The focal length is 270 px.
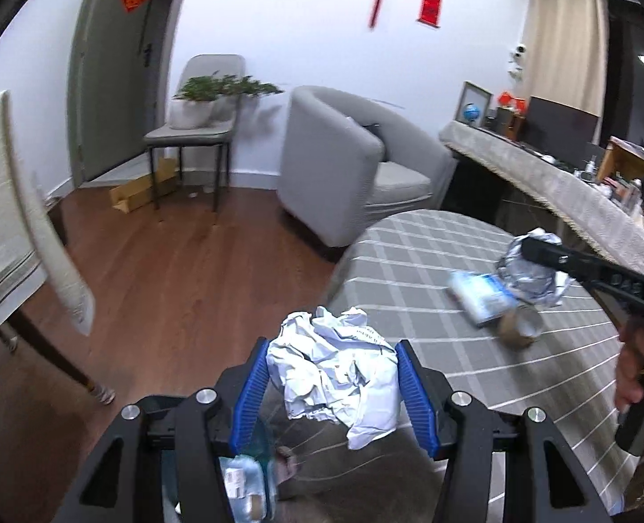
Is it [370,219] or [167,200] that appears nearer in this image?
[370,219]

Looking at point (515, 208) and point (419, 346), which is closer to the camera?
point (419, 346)

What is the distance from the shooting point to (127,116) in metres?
1.655

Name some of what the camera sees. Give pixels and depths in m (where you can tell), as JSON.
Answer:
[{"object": "tape roll", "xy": [522, 327], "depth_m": 0.189}, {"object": "crumpled white paper ball", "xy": [335, 380]}, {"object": "foil wad", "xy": [535, 274], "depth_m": 0.163}, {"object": "pale blue bin", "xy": [246, 492], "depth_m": 0.407}, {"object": "blue-white packet", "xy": [482, 298], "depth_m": 0.213}, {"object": "round checked table", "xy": [424, 256], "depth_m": 0.289}]

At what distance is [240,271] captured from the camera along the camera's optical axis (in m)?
1.001

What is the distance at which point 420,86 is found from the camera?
132.8 centimetres

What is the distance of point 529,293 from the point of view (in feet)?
0.544

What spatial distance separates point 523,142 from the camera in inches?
51.38

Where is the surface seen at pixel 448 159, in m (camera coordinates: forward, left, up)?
(1.185, -0.620, 0.512)

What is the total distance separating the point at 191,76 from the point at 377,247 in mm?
1484

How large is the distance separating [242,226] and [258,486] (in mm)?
1084

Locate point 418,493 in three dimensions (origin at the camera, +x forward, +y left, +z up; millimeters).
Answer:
(124, -62, -153)

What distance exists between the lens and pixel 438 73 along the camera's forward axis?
1.275 meters

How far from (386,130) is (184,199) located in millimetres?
1181

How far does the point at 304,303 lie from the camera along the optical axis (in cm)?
92.2

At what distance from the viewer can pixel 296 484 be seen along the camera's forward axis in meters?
0.258

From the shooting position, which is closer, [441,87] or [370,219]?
[370,219]

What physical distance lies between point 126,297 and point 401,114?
5.534 feet
